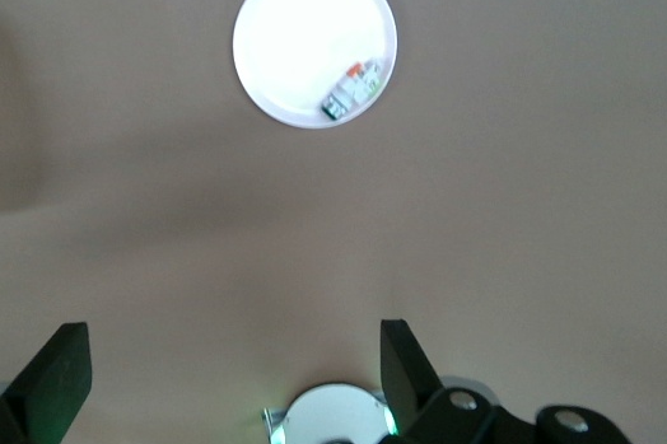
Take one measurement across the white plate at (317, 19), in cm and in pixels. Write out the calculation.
Actual size ≈ 18.5 cm
Opposite edges: (233, 43), (396, 43)
Size in pixels = 396 - 233 = 163 px
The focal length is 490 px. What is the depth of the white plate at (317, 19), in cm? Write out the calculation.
Depth = focal length * actual size / size in pixels = 490 * 18.5 / 163 = 55.6 cm
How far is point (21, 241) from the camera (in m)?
0.635
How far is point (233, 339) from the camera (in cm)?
66.8
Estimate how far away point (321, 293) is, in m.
0.649
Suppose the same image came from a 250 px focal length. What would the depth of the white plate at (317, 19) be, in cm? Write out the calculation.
Depth = focal length * actual size / size in pixels = 250 * 18.5 / 163 = 28.4 cm
